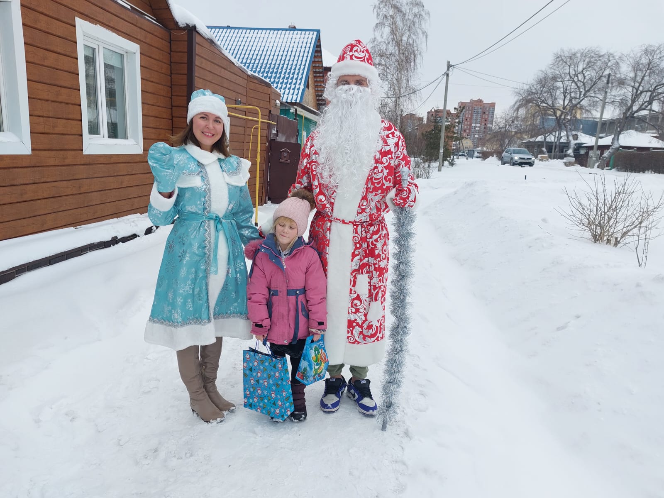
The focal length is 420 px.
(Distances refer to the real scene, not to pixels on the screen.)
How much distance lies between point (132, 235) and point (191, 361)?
10.4ft

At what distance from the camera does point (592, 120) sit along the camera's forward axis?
176 feet

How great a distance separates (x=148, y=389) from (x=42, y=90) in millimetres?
2839

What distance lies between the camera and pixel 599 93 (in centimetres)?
3416

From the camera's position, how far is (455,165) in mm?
26141

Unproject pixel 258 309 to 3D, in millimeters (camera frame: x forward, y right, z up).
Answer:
(2072, -364, -302)

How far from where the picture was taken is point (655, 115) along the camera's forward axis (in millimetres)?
32375

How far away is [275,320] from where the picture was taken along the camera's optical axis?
2135 millimetres

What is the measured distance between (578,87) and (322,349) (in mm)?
41480

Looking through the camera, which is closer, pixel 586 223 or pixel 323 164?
pixel 323 164

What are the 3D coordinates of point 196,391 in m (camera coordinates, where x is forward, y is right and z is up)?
(2.22, -0.72, -0.76)

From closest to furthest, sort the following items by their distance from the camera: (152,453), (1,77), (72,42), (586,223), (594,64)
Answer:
(152,453)
(1,77)
(72,42)
(586,223)
(594,64)

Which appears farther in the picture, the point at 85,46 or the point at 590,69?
the point at 590,69

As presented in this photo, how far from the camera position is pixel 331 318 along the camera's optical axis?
7.52 feet

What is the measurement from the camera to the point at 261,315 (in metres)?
2.07

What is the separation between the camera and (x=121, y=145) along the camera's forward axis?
15.9 ft

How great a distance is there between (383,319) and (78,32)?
4035mm

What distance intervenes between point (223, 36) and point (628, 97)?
30.8 meters

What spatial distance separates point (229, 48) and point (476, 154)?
44183 millimetres

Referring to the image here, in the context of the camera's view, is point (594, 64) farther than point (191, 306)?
Yes

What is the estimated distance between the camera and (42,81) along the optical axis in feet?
11.9

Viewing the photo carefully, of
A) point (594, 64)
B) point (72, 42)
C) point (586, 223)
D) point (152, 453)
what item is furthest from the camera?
point (594, 64)

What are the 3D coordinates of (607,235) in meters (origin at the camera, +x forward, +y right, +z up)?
(5.09, 3.36, 0.16)
